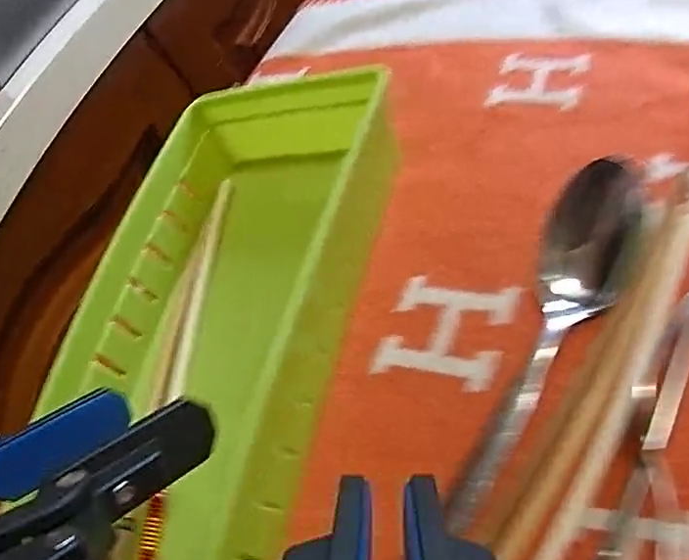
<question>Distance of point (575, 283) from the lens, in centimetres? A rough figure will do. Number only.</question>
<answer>21</answer>
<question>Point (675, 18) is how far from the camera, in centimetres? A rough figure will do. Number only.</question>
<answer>27</answer>
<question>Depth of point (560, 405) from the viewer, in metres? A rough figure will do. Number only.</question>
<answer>0.19</answer>
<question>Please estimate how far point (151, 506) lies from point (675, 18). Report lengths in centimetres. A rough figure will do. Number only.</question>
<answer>36</answer>
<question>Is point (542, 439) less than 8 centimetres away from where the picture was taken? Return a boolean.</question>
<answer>false</answer>
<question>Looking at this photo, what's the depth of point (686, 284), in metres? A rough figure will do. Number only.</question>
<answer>0.20</answer>
